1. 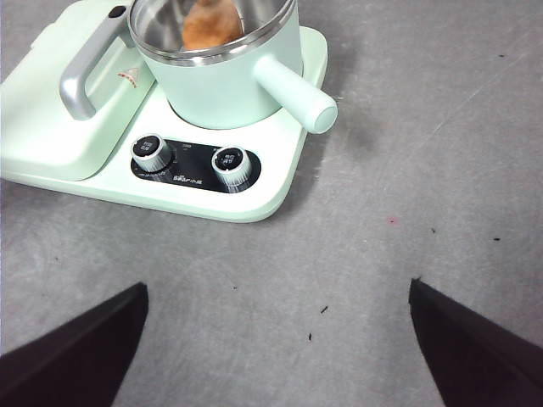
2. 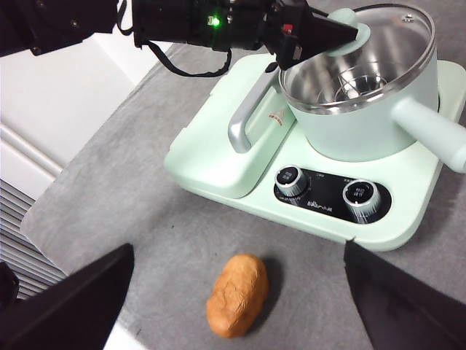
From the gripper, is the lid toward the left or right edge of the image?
right

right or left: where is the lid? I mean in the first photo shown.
left

